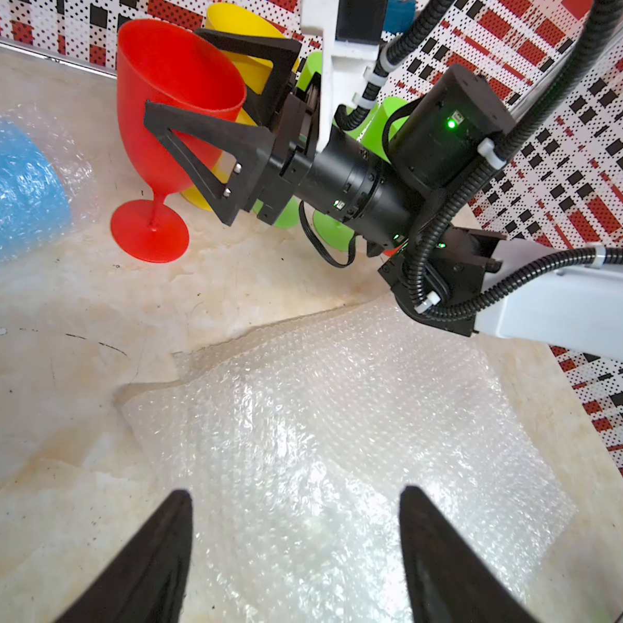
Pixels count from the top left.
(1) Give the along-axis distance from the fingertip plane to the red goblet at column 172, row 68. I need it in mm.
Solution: Roughly 251 millimeters ahead of the tips.
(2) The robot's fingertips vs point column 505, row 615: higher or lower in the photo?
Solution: The robot's fingertips are higher in the photo.
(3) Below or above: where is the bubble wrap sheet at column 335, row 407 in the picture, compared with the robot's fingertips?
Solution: The bubble wrap sheet at column 335, row 407 appears above the robot's fingertips in the picture.
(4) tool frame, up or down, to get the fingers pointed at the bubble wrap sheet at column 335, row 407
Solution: Shift down.
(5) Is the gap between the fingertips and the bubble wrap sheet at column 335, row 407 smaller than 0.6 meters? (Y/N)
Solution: Y.
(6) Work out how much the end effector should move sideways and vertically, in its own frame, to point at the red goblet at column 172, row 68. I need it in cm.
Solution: You'd move 9.2 centimeters to the left and 12.1 centimeters up.
